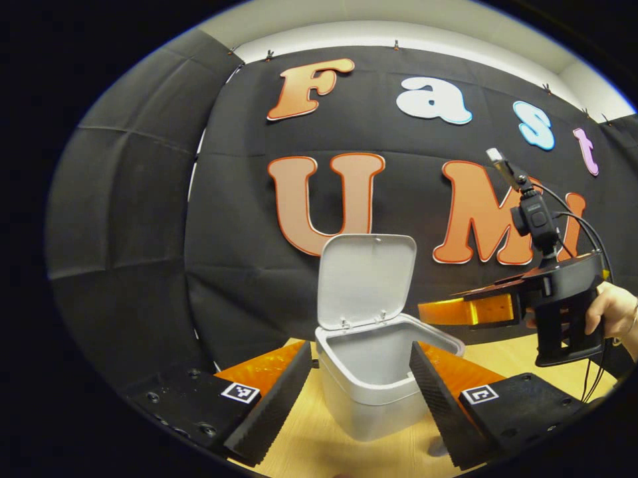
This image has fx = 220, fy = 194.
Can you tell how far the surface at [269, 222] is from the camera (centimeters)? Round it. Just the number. 68
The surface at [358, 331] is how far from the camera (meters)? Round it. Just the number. 0.41
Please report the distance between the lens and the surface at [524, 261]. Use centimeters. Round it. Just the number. 45
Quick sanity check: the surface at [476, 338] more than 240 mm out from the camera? Yep
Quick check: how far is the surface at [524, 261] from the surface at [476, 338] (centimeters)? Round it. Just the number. 39
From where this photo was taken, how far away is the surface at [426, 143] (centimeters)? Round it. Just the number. 50
